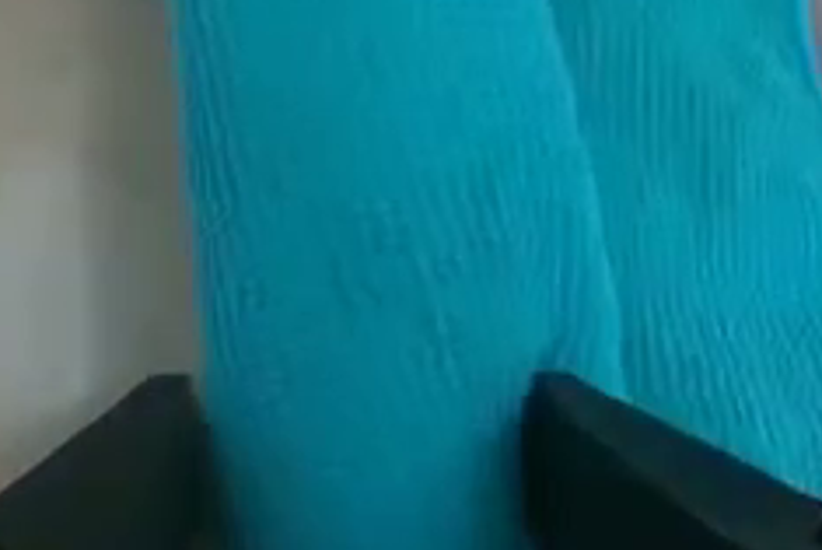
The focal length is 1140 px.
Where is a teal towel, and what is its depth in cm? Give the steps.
Pixel: (400, 260)
Edges: (188, 139), (571, 100)
Apparent size = sqrt((571 - 188)**2 + (139 - 100)**2) = 385 px
Actual size ~ 3.8 cm
Depth = focal length * actual size / apparent size = 1140 * 3.8 / 385 = 11.3 cm
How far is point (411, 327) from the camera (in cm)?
10.4
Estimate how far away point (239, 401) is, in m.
0.103
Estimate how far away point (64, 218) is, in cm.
11.8
